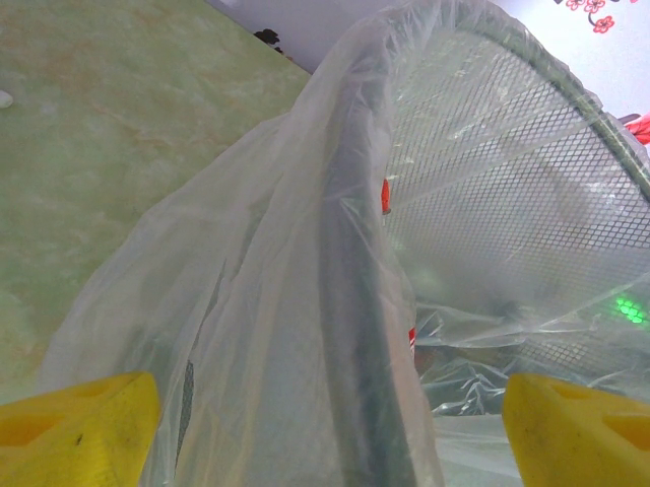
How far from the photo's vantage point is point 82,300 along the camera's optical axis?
280mm

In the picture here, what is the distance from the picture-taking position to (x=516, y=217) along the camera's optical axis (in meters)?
0.24

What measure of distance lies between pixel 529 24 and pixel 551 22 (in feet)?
0.08

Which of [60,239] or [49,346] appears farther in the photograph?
[60,239]

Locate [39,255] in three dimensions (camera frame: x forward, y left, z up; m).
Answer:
(0.275, 0.199, -0.008)

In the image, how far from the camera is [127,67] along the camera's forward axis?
372 mm

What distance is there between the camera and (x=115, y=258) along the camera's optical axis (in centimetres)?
30.3

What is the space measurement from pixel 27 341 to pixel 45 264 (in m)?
0.05

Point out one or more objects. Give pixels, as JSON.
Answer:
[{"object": "bin", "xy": [507, 171]}]

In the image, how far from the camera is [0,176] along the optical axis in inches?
10.97

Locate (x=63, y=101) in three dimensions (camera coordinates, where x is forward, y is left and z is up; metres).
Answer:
(0.324, 0.215, 0.116)

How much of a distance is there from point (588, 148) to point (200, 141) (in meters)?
0.32

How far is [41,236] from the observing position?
0.28 meters

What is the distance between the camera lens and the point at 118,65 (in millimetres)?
367

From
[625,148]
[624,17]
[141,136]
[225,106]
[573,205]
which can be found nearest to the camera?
[625,148]

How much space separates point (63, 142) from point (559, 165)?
0.35 m

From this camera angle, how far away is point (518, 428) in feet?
0.28

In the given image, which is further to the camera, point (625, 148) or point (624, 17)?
point (624, 17)
